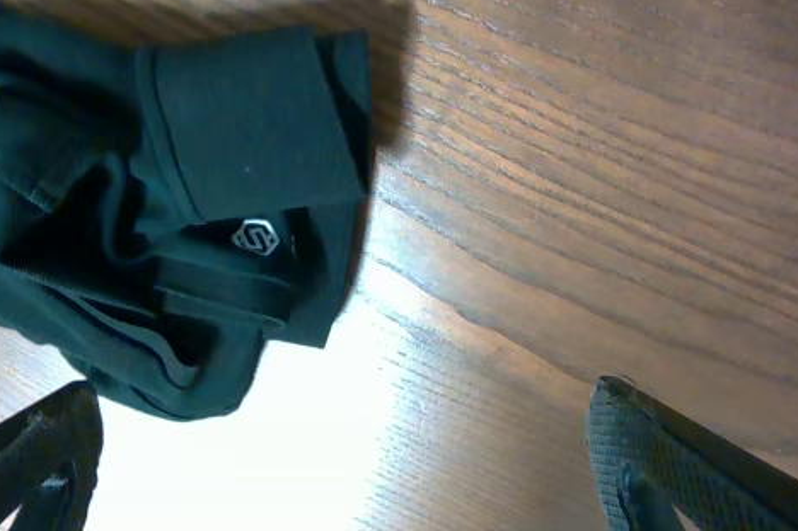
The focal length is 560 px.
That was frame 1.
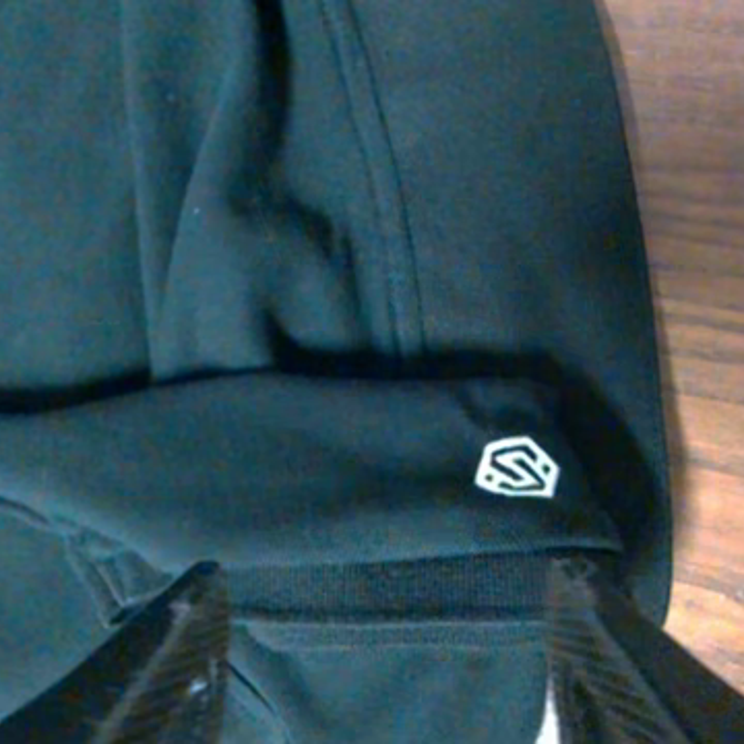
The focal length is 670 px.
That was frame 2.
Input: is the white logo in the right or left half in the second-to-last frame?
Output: Left.
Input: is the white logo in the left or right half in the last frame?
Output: Right.
